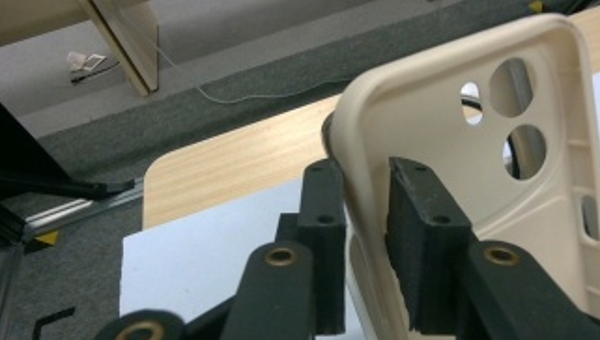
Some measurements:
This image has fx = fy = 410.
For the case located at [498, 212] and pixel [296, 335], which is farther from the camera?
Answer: The case located at [498, 212] lies farther out.
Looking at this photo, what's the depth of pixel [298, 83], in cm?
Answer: Depth: 147.2 cm.
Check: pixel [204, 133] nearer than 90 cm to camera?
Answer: No
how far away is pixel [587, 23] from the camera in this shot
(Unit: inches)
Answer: About 14.0 in from the camera.
